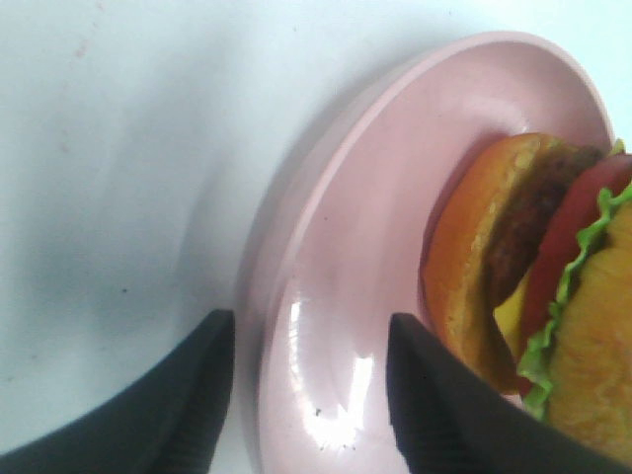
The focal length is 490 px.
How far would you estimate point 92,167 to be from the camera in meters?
0.12

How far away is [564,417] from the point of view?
7.0cm

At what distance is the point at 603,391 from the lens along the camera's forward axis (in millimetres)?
141

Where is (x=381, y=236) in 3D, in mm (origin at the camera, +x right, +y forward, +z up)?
(24, 179, -6)

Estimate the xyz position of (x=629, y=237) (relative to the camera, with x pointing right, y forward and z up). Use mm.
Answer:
(92, 147, -5)

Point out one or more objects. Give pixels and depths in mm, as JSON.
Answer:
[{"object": "burger", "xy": [538, 286], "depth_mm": 156}]

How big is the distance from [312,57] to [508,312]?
103mm

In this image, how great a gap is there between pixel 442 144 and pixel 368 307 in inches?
2.72

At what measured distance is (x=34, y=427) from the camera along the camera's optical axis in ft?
0.40

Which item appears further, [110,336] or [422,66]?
[422,66]

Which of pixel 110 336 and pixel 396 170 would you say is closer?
pixel 110 336

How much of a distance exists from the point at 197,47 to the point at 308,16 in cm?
3.9

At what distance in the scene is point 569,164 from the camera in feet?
0.57

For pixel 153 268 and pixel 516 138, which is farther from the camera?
pixel 516 138

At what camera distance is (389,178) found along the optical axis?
0.18 m

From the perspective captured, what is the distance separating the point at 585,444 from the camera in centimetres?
6.2

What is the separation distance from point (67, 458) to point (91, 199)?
0.237 feet

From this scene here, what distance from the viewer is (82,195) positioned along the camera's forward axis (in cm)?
12.1
